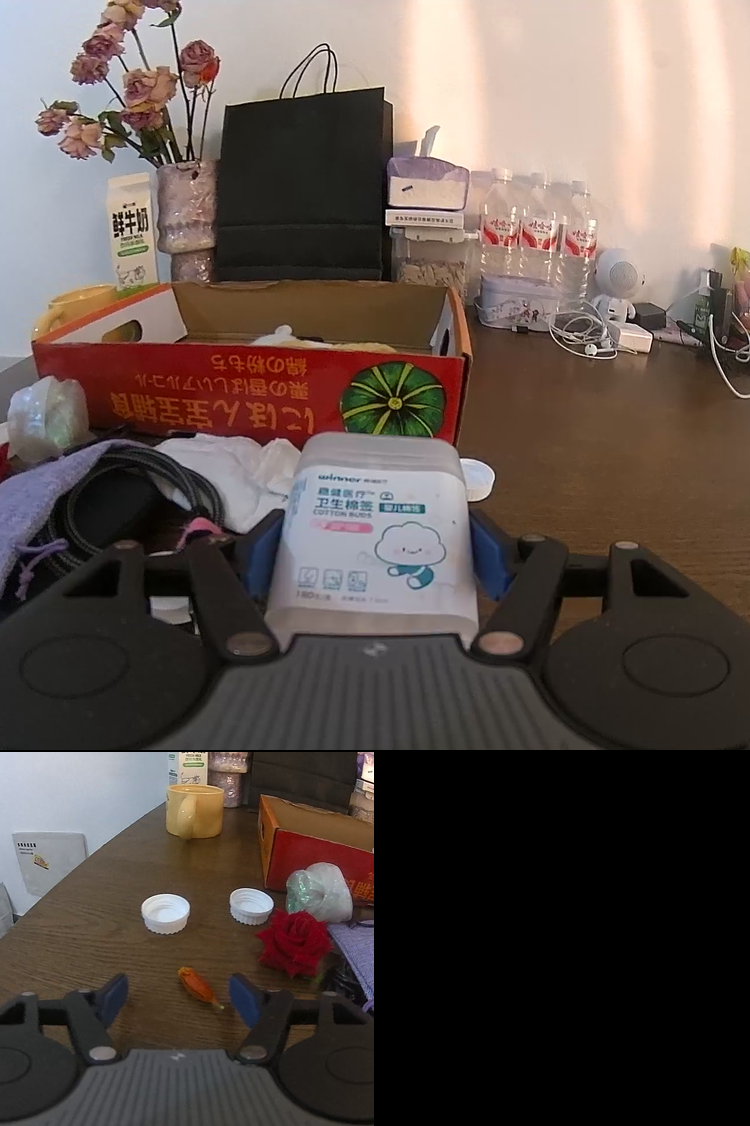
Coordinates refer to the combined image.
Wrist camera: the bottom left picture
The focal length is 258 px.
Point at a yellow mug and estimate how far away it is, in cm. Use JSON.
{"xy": [194, 810], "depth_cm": 34.6}
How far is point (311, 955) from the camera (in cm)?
17.1
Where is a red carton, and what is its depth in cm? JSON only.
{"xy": [319, 856], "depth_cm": 24.0}
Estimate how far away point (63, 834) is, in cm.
89.8
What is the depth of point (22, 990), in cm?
16.5
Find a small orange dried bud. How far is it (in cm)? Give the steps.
Location: (198, 988)
Opposite edges: (179, 968), (220, 1009)
Size in pixels = √((220 - 179)² + (1009 - 968)²) = 58 px
Actual size ≈ 4.0 cm
Depth = focal length · actual size / size in pixels = 258 · 4.0 / 58 = 17.8 cm
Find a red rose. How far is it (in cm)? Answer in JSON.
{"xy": [294, 941], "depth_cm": 17.3}
